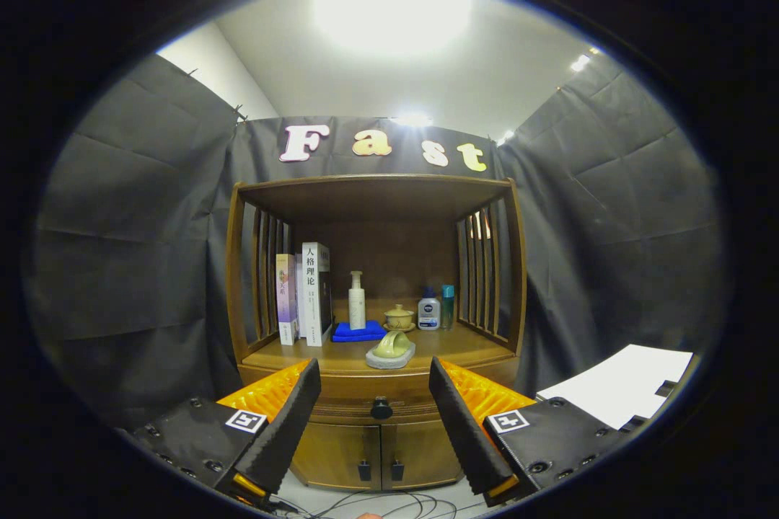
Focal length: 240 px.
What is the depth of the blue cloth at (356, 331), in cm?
58.8
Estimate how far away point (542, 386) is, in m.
0.813
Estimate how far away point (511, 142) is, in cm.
131.5
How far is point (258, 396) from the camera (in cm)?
8.8
